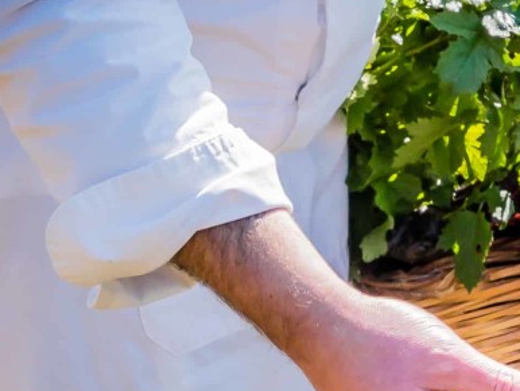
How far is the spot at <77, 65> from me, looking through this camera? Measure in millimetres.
about 940 millimeters
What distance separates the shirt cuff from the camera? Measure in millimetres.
about 937 millimeters
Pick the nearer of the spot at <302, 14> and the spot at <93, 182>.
the spot at <93, 182>
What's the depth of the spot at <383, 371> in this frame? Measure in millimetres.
about 892 millimeters
